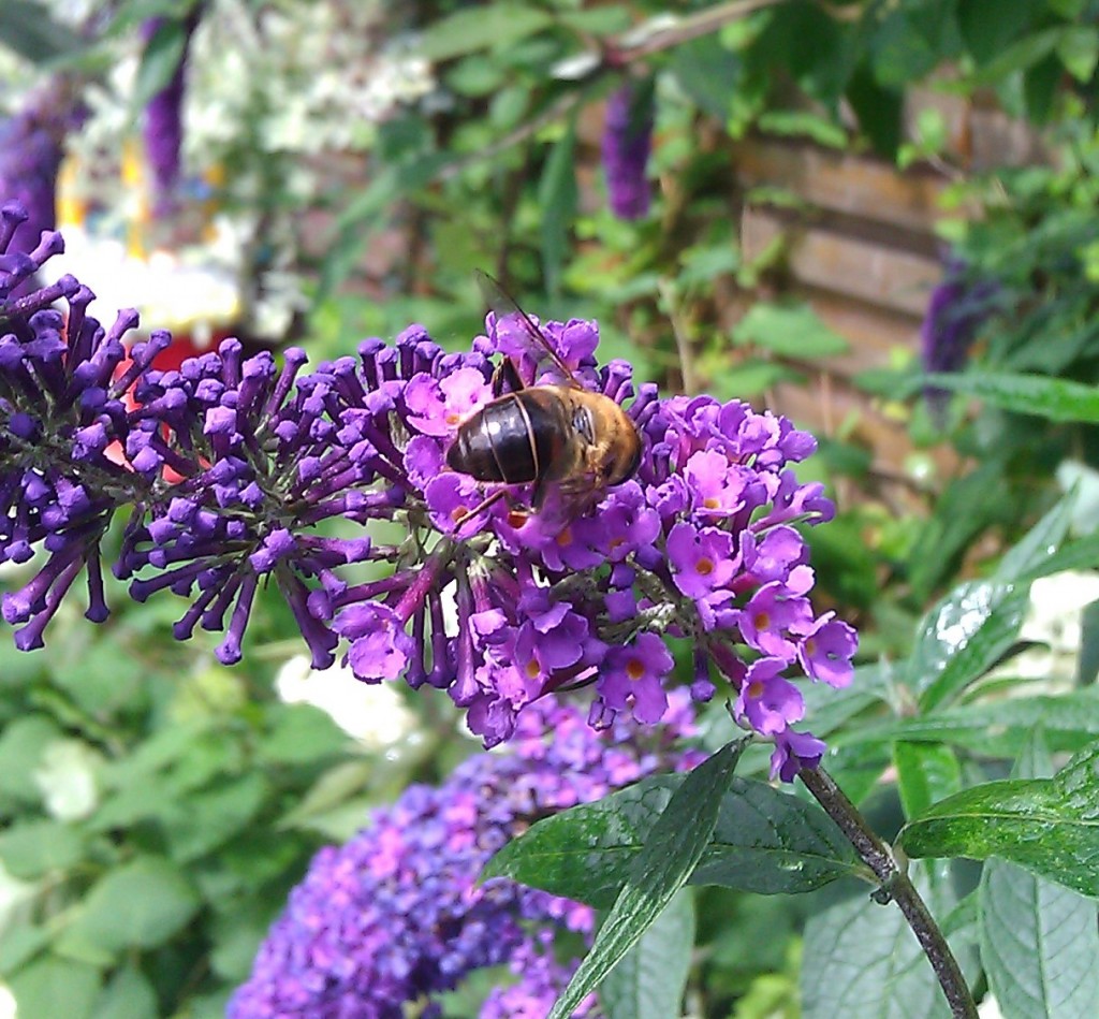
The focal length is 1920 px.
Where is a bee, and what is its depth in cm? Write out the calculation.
Location: (545, 428)
Opposite edges: (479, 273), (602, 493)
Size in pixels = √((602 − 479)² + (493 − 273)²) = 252 px
Physical size ≈ 1.9 cm
Depth = focal length × physical size ÷ size in pixels = 1920 × 1.9 ÷ 252 = 14.5 cm
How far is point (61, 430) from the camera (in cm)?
14.3
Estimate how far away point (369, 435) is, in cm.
14.4
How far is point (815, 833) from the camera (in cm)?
14.4
